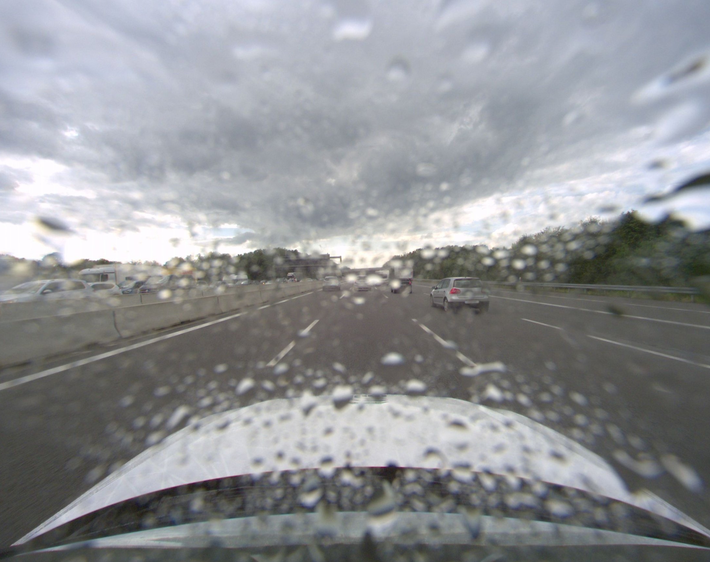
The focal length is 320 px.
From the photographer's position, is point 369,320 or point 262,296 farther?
point 262,296

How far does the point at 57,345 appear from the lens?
264 inches

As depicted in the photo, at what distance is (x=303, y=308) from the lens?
15.8m

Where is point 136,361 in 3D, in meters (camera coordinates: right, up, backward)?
(-4.16, -1.51, -6.06)

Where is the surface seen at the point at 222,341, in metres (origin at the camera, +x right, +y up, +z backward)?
(-3.30, -1.47, -7.89)

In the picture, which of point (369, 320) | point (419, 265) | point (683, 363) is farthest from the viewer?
point (419, 265)

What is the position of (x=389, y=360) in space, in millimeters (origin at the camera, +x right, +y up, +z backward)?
(630, -1437, -5855)

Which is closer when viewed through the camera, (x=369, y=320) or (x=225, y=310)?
(x=369, y=320)

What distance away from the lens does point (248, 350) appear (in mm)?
6764

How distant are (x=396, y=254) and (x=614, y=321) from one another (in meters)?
44.5

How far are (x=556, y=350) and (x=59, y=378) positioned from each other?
8771 millimetres

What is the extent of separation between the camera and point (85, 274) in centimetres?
3271

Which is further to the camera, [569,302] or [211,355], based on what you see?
[569,302]

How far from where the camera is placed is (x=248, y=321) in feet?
37.9

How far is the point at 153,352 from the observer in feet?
22.2

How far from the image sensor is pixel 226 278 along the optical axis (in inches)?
2053

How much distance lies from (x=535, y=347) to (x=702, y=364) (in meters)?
2.38

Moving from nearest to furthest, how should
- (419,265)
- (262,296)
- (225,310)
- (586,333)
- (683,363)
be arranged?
(683,363)
(586,333)
(225,310)
(262,296)
(419,265)

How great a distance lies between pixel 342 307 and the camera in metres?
16.1

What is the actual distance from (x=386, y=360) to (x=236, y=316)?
30.0 feet

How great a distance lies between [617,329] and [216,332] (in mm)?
11014

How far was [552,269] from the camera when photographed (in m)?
43.2

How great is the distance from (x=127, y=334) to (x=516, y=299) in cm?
1924
